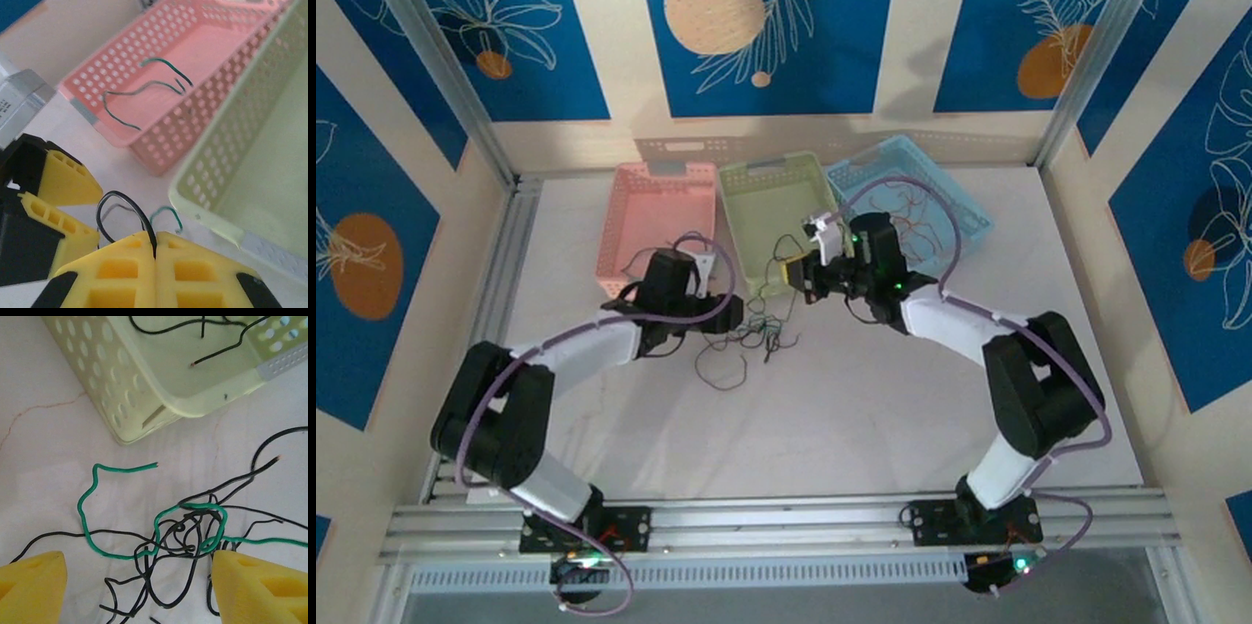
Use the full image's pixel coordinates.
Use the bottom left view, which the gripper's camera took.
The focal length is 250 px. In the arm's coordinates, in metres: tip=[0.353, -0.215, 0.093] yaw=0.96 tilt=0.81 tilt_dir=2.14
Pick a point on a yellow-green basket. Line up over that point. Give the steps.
Yellow-green basket: at (122, 387)
Going straight down, the gripper lands at: (95, 555)
Error right in the image ≈ -0.001 m
Error up in the image ≈ 0.087 m
Image right, in the arm's axes = (cos(yaw), sin(yaw)) = (cos(0.96), sin(0.96)) = (0.574, 0.819)
Image up, in the arm's axes = (-sin(yaw), cos(yaw)) = (-0.819, 0.574)
Move = error right × image right + error up × image up = -0.001 × (0.574, 0.819) + 0.087 × (-0.819, 0.574) = (-0.072, 0.049) m
Target = tip + move = (0.353, -0.215) + (-0.072, 0.049) = (0.281, -0.166) m
Length of the move = √((-0.072)² + 0.049²) = 0.087 m
Lined up to begin with (within 0.02 m)? 0.087 ≥ 0.02, so no
